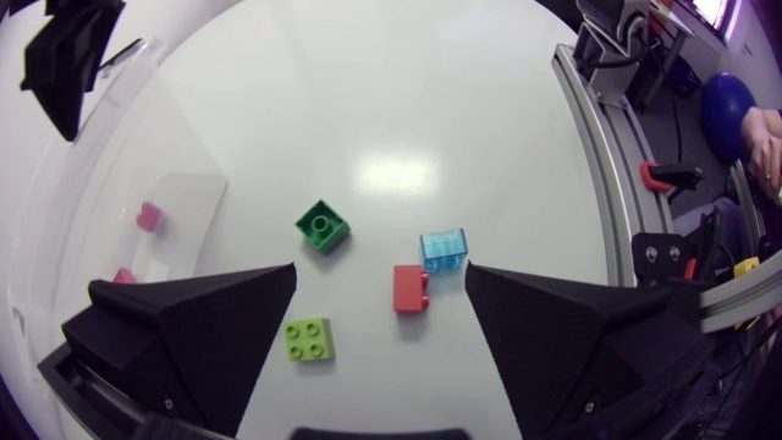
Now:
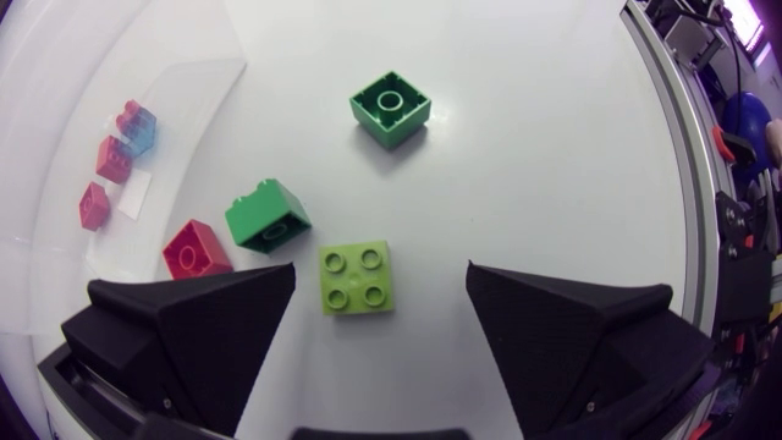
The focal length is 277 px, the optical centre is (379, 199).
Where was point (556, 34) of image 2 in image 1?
[474, 119]
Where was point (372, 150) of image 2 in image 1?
[315, 255]
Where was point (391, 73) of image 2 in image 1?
[320, 201]
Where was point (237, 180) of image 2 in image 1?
hidden
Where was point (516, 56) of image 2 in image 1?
[429, 156]
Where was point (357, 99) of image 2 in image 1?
[299, 224]
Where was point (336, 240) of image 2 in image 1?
[293, 318]
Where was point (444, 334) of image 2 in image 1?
[367, 374]
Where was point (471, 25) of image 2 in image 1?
[394, 131]
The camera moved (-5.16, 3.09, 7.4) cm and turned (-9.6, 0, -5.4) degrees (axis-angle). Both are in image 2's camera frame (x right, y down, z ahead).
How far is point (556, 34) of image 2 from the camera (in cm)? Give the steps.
Match in image 1: (474, 119)
Lens distortion: too large to triangulate
Depth by eye ≈ 18.2 cm
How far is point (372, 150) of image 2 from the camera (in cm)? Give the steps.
Match in image 1: (315, 255)
Lens distortion: small
With the camera's turn undone = (315, 255) rotated by (9.6, 0, 5.4) degrees = (313, 202)
Disparity in x = 313 − 372 = -59 px
Pixels from centre = 313 − 379 = -66 px
Depth = (focal length × move right − pixels from centre × move ahead) / disparity = (277 × (-5.16) − (-66) × 7.4) / (-59) = (-1429.32 − (-488.4)) / (-59) = -940.92 / (-59) = 15.9 cm
